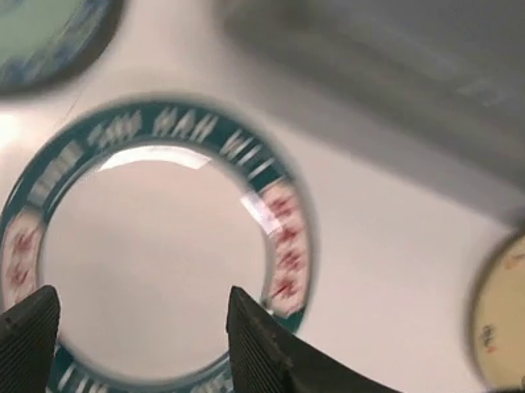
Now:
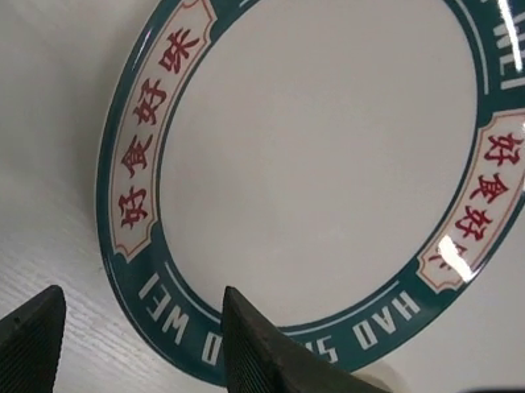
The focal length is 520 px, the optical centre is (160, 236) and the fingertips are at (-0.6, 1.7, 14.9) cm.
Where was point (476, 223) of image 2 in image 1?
[290, 263]
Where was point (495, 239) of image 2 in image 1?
[308, 266]
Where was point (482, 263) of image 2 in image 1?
[310, 283]
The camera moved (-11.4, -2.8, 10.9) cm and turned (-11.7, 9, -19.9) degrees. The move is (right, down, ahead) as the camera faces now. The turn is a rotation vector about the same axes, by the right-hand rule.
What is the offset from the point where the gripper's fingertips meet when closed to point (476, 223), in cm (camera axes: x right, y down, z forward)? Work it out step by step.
Same point in image 1: (290, 263)
Lens distortion: small
With the camera's turn undone = (290, 263) rotated by (11.7, -9, 19.9) degrees = (209, 187)
Shift in x = 209 - 476 = -267 px
Pixels from centre = 209 - 160 = 49 px
Depth = (focal length * move right - pixels from centre * move ahead) / shift = (520 * (-11.4) - 49 * 10.9) / (-267) = (-5928 - 534.1) / (-267) = -6462.1 / (-267) = 24.2 cm
Right of the camera: about 14.9 cm
Down from the camera: about -0.6 cm
From the fingertips = (right, down, depth) - fingertips = (14.9, -0.6, 24.2) - (-0.6, 1.7, 14.9) = (15.5, -2.3, 9.3) cm
Between the fingers? no
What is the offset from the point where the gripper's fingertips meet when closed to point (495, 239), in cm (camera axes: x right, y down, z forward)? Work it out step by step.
Same point in image 1: (308, 266)
Lens distortion: small
With the camera's turn undone = (308, 266) rotated by (11.7, -9, 19.9) degrees = (224, 195)
Shift in x = 224 - 495 = -271 px
Pixels from centre = 224 - 160 = 64 px
Depth = (focal length * move right - pixels from centre * move ahead) / shift = (520 * (-11.4) - 64 * 10.9) / (-271) = (-5928 - 697.6) / (-271) = -6625.6 / (-271) = 24.4 cm
Right of the camera: about 15.9 cm
Down from the camera: about 0.1 cm
From the fingertips = (right, down, depth) - fingertips = (15.9, 0.1, 24.4) - (-0.6, 1.7, 14.9) = (16.5, -1.6, 9.5) cm
Between the fingers? no
